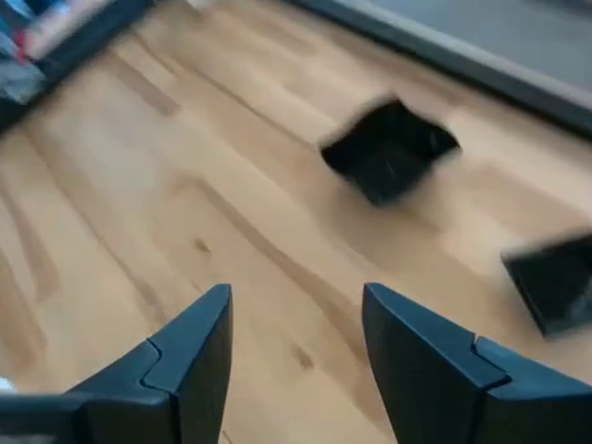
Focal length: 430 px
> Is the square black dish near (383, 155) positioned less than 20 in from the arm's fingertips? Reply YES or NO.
YES
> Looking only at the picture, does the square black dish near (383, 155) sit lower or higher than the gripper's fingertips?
higher
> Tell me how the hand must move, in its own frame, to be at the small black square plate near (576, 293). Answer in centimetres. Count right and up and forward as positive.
[+19.6, -8.1, +15.5]
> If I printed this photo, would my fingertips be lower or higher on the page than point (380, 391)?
higher
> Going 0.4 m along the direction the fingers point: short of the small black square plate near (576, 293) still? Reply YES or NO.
NO
